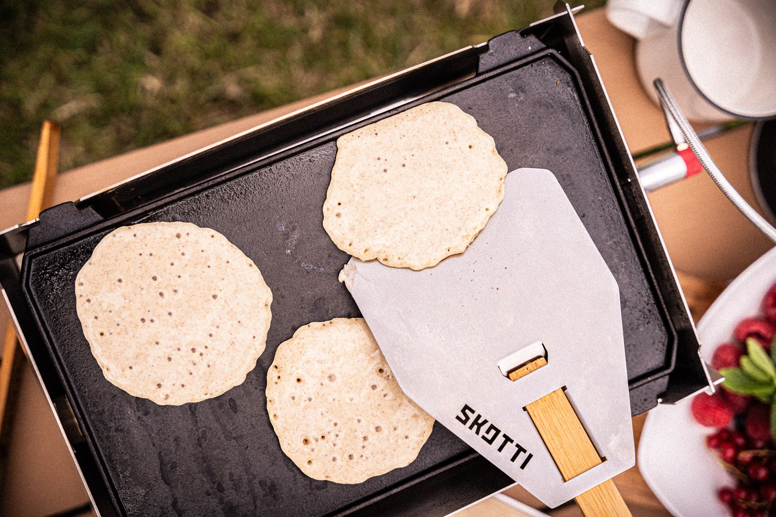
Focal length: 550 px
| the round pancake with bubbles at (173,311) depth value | 283 millimeters |
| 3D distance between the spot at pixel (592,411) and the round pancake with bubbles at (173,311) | 218 millimeters |
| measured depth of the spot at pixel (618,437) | 271 millimeters |
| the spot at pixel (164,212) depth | 287 millimeters |
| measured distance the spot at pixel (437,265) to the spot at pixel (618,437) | 123 millimeters |
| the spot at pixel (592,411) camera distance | 273 millimeters |
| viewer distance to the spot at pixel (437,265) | 278 millimeters |
